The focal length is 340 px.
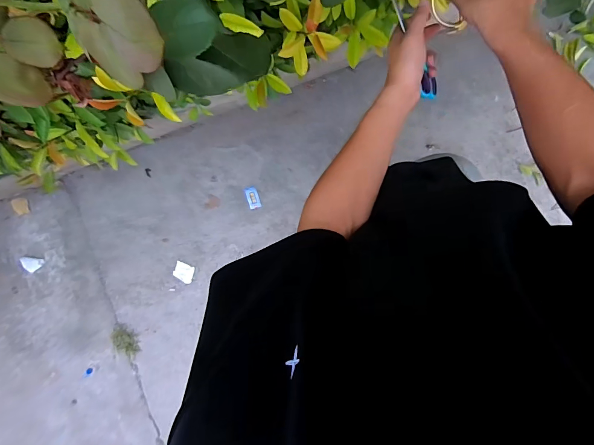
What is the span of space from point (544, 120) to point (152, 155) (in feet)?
5.224

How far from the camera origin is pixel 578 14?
1245 millimetres

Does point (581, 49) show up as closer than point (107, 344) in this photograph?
Yes

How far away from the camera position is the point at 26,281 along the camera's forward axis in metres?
1.912

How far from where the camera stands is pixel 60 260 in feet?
6.189

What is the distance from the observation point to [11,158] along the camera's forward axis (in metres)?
0.865

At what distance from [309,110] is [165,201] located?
81.7cm

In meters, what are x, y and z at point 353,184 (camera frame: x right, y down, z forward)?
(0.074, -0.051, 0.448)

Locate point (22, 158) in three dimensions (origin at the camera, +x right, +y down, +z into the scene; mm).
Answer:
(-696, -164, 892)

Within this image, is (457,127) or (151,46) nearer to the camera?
(151,46)

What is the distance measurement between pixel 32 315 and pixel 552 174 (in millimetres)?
2392

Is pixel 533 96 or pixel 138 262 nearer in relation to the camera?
pixel 533 96

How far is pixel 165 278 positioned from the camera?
5.670 feet

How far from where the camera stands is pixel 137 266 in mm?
1914

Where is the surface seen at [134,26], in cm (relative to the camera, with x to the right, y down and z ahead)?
(-7.8, -9.4, 16.7)

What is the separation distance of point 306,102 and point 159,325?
141.5 cm

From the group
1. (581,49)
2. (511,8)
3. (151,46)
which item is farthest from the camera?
(581,49)

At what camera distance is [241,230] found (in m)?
1.680

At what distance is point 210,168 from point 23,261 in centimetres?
119.0

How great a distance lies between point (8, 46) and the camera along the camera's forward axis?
0.713ft

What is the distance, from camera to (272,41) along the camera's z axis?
2.790ft

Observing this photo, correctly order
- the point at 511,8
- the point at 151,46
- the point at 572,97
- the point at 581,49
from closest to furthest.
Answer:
the point at 151,46 < the point at 572,97 < the point at 511,8 < the point at 581,49

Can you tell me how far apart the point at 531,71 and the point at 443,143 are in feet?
3.673
